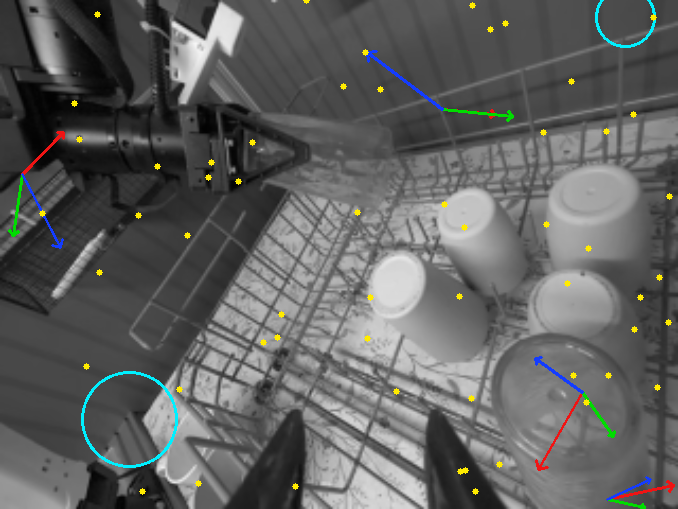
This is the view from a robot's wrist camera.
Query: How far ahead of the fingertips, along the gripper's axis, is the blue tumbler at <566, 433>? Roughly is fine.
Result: 1 inch
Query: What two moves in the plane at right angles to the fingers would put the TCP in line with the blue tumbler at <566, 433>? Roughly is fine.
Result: 4 inches right, then 2 inches down
